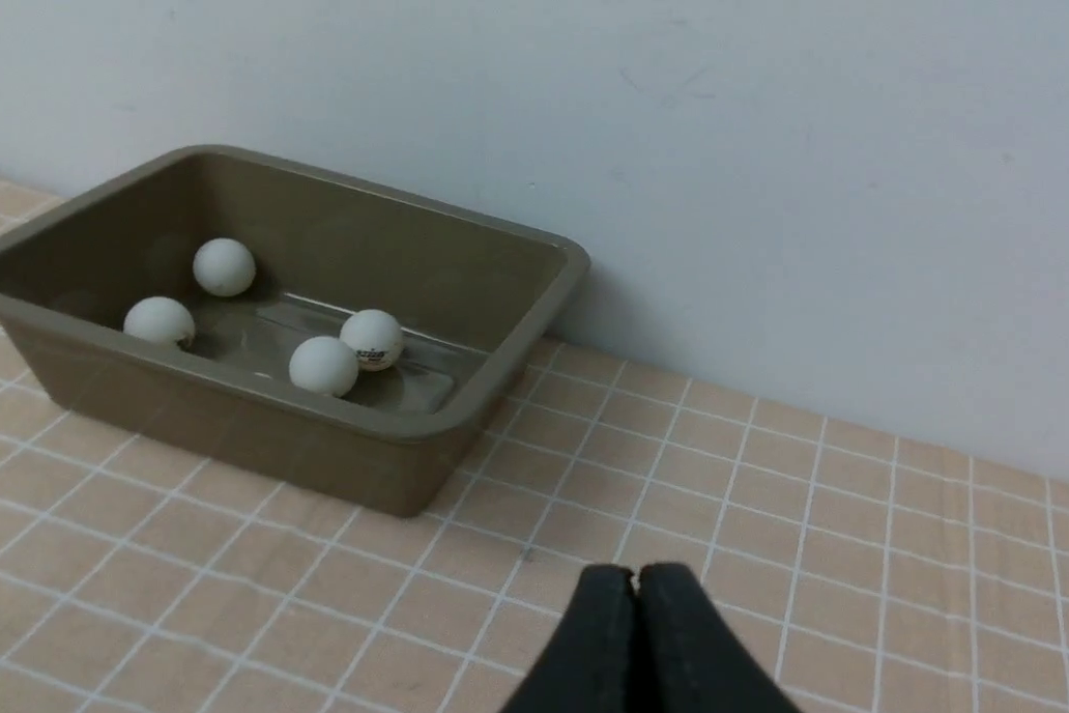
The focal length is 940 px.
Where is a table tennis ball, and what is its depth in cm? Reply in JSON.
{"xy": [323, 369], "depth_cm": 56.3}
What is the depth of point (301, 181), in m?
0.634
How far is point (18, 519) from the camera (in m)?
0.485
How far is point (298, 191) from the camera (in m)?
0.638
